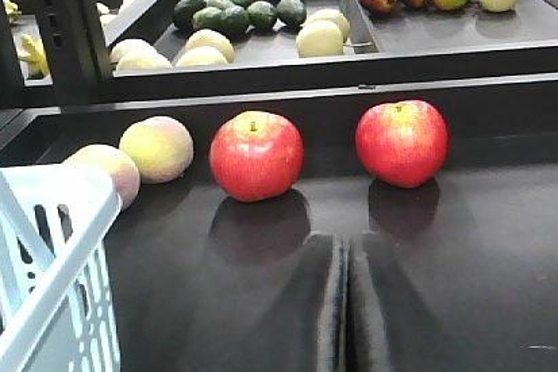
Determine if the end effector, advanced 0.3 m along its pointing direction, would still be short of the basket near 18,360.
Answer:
No
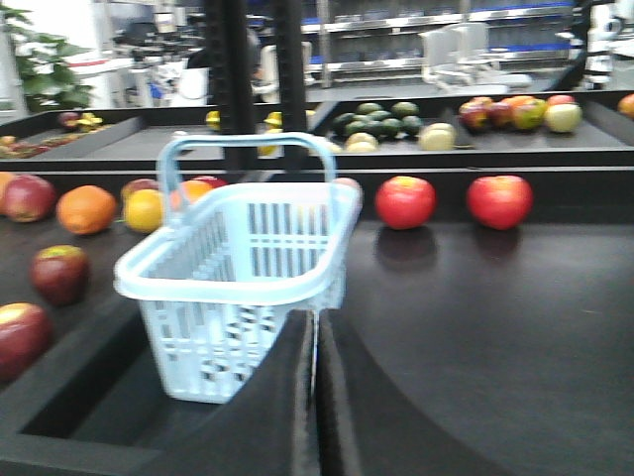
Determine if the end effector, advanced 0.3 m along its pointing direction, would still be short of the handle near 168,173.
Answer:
Yes
